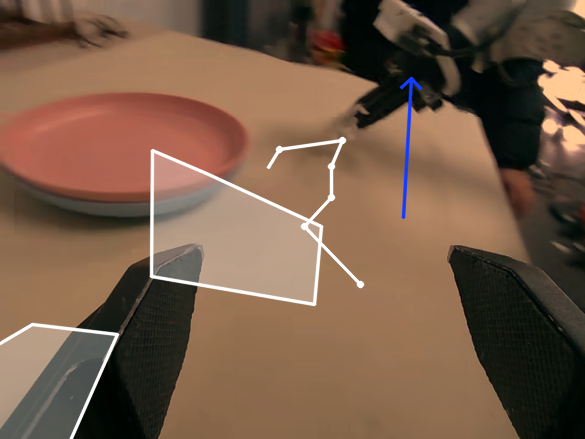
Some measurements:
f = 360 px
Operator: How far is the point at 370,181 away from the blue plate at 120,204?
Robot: Roughly 0.235 m in a straight line.
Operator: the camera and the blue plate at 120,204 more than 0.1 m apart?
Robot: yes
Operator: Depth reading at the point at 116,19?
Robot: The camera is 0.719 m from the point at 116,19.
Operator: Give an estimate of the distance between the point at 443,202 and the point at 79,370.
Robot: About 0.357 m, straight-line.
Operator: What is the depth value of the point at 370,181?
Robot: Somewhere near 0.367 m.
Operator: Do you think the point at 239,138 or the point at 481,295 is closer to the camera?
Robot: I'd say the point at 481,295.
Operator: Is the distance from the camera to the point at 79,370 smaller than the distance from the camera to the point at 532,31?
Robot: yes
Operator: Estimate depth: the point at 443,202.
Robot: I'd say 0.358 m.
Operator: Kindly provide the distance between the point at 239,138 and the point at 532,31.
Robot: I get 0.313 m.
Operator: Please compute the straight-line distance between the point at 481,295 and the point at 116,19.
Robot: Straight line: 0.865 m.
